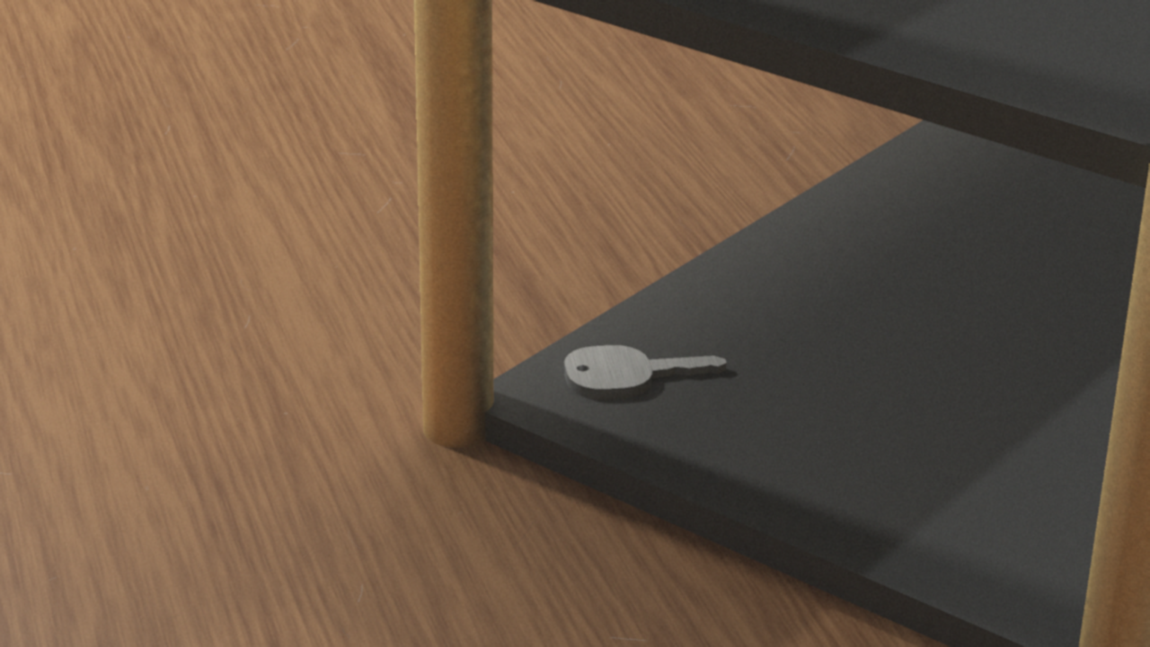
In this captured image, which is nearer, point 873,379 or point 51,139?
point 873,379

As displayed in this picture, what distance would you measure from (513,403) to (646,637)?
111mm

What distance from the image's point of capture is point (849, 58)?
1.872ft

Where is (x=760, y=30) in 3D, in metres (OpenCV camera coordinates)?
(0.046, -0.074, 0.586)

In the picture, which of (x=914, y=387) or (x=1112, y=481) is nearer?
(x=1112, y=481)

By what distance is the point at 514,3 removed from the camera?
1.028 meters

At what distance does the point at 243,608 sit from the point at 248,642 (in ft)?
0.050

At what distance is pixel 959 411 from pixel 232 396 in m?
0.225

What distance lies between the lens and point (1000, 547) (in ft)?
2.118

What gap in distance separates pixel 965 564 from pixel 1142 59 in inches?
5.89

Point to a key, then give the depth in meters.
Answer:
(627, 370), 0.720 meters

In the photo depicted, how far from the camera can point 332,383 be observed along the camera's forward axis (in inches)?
29.08

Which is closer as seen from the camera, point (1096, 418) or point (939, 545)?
point (939, 545)

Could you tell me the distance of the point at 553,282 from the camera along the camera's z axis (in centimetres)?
80.0

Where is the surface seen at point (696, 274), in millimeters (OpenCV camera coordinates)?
(41, -16, 784)

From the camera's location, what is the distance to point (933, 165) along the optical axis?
0.862 meters

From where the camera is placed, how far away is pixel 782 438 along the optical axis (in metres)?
0.694

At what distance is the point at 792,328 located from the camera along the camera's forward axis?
75.3 centimetres
